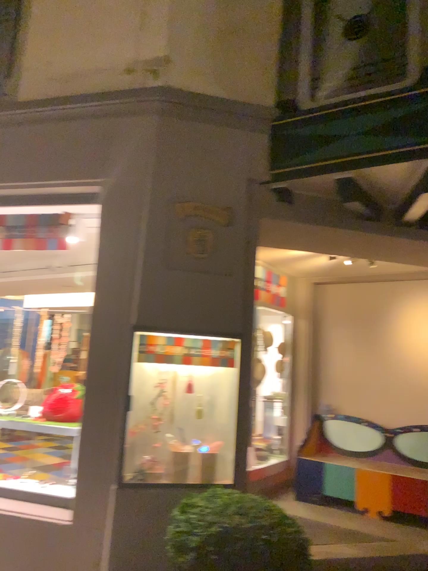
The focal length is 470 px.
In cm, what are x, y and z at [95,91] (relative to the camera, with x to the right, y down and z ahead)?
(-86, -137, 346)

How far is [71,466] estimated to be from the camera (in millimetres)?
3406

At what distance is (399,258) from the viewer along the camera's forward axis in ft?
14.2

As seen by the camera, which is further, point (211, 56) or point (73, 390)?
point (73, 390)

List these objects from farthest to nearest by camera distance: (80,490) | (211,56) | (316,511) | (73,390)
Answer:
(316,511)
(73,390)
(211,56)
(80,490)

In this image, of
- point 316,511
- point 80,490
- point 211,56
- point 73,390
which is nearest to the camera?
point 80,490

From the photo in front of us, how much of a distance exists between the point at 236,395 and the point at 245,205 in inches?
52.8

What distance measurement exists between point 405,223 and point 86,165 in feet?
7.74

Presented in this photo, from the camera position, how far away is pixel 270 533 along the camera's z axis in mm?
2398

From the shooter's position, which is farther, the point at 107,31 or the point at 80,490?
the point at 107,31

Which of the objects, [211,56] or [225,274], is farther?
[211,56]

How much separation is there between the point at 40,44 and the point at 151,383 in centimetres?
276

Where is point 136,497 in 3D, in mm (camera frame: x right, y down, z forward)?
(-462, 1306, 2842)

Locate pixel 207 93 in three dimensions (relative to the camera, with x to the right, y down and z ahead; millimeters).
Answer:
(-42, -1340, 3424)

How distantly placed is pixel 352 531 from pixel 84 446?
2.59m

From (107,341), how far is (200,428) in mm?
850

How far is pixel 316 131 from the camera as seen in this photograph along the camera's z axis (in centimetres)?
328

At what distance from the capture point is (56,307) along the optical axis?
161 inches

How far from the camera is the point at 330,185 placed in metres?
3.40

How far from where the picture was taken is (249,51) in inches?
141

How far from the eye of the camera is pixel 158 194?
3234 millimetres

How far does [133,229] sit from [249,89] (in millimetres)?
1380

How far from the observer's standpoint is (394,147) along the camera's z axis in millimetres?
2973
